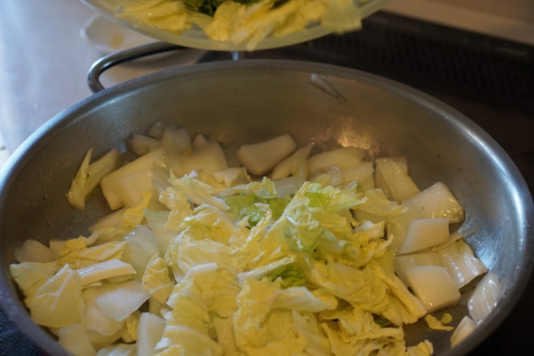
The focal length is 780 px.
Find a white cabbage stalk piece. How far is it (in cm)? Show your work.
Position in the image: (127, 170)
Endpoints: (104, 196), (162, 148)
Size in the image = √((162 − 104)² + (196 − 148)²) = 75 px
Real size ≈ 4.5 cm
Distance from the camera = focal length × real size / size in the image = 780 × 4.5 / 75 = 46.8 cm
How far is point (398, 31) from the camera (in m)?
0.567
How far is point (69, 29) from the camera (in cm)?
59.4
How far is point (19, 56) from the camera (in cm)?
56.8
